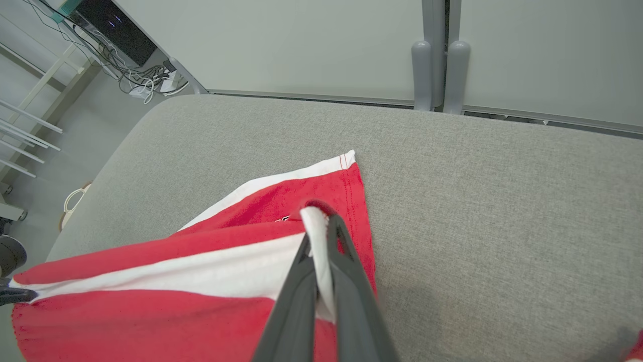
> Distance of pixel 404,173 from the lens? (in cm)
23.6 centimeters
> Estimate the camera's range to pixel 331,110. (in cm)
32.7 centimeters
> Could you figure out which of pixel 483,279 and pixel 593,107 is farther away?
Pixel 593,107
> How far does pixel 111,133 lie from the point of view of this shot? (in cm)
154.9 centimeters
